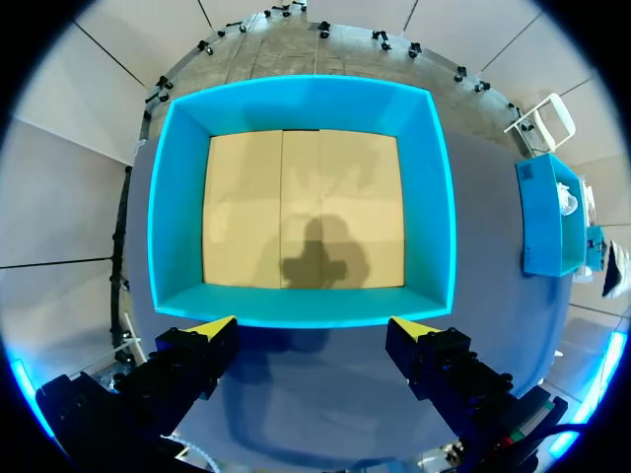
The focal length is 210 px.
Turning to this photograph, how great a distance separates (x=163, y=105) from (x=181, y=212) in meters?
1.616

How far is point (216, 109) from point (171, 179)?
12.8cm

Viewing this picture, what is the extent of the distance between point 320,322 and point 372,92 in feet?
0.967

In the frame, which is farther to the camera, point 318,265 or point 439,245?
point 318,265

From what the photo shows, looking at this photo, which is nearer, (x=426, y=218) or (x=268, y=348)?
(x=426, y=218)

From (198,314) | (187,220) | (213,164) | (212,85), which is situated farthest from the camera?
(212,85)

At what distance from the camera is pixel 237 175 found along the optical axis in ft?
1.103

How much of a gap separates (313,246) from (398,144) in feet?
0.800

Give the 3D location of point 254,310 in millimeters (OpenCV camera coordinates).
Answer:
(-70, 82, 230)

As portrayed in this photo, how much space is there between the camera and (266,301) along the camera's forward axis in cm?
26.9

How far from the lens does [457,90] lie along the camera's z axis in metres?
1.124

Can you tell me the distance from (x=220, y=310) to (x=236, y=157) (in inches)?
10.34

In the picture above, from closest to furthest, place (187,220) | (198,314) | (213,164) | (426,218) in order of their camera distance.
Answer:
(198,314) < (426,218) < (187,220) < (213,164)

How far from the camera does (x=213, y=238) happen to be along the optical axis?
1.108 feet

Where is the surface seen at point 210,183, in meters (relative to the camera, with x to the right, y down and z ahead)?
(-0.188, -0.105, 0.336)

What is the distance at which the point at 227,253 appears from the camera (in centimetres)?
33.8

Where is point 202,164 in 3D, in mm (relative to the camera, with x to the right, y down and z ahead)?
(-202, -140, 321)

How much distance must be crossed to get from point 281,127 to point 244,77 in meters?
1.313

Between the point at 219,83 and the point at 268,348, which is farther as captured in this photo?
the point at 219,83

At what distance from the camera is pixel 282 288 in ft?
1.109

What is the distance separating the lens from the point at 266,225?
33.8 cm

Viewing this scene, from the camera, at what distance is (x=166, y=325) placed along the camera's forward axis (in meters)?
0.340

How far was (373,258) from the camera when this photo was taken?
1.110 ft
